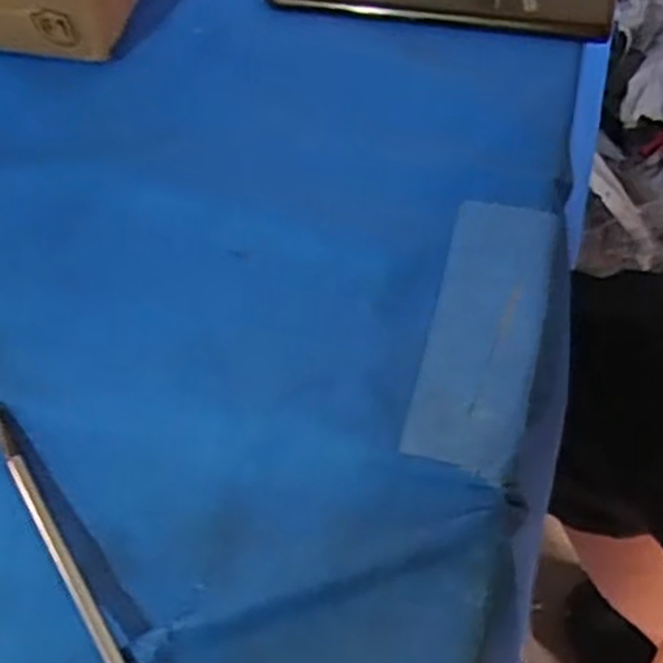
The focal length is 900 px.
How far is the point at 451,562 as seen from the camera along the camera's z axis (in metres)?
0.30

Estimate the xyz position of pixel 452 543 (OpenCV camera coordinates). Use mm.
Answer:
(41, 70, 301)

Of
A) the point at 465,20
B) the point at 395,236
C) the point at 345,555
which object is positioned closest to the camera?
the point at 345,555

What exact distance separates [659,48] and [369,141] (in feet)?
2.11

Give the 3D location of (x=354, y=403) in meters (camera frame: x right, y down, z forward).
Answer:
(0.009, 0.025, 0.328)

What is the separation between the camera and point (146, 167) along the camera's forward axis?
39.7 centimetres

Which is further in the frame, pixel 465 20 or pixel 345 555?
pixel 465 20

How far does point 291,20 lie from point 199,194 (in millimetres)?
102

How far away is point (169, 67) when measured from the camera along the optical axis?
42.4 cm

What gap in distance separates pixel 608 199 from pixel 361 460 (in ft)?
2.21

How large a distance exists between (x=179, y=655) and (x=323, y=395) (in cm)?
9.7

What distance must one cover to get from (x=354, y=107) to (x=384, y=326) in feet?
0.35

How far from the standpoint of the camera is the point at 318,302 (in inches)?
13.87

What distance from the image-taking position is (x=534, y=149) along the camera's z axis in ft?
1.21

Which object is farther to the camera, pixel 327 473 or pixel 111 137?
pixel 111 137

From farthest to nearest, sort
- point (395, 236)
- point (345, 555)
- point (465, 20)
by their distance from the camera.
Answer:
point (465, 20) → point (395, 236) → point (345, 555)

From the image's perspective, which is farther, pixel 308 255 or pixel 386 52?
pixel 386 52

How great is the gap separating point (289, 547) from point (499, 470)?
75 millimetres

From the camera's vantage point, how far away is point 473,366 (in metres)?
0.33

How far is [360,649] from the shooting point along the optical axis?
294 millimetres

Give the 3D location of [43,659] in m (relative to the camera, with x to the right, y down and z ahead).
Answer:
(-0.092, 0.107, 0.319)

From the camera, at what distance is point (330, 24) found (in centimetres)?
41.8

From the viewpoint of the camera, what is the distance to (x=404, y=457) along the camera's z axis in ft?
1.03
